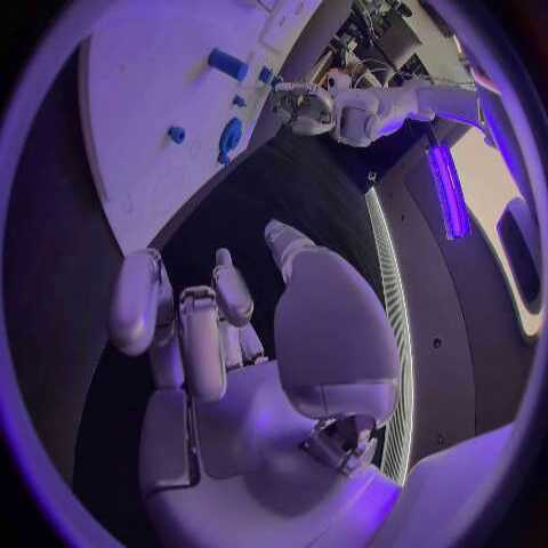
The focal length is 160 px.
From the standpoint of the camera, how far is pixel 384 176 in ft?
7.385

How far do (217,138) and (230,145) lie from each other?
0.035 metres

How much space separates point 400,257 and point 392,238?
34.0 centimetres

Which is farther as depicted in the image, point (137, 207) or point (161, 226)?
point (161, 226)

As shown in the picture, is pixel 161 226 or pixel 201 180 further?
pixel 201 180

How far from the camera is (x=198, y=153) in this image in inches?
7.64

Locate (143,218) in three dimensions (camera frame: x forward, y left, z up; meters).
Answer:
(0.151, 0.158, 0.056)

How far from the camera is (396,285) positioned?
133.2 cm

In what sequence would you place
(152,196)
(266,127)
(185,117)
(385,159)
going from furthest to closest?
(385,159) → (266,127) → (152,196) → (185,117)

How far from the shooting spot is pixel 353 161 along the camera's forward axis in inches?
90.08

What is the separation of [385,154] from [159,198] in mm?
3478

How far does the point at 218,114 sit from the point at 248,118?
13.6 cm

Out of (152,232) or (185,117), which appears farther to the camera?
(152,232)

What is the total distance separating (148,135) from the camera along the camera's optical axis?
0.086 meters

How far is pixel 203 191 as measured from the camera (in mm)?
311

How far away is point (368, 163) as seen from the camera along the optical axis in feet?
7.360

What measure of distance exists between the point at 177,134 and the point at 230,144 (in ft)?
0.558

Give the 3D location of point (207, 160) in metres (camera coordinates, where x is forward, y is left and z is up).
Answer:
(0.235, 0.111, 0.162)

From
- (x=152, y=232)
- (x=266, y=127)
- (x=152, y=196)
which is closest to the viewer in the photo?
(x=152, y=196)

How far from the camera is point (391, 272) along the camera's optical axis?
4.815 feet

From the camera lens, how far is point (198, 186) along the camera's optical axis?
26.1 centimetres

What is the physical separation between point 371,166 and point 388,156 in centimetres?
42.5

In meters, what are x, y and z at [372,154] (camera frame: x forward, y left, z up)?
(2.162, -1.918, 1.772)
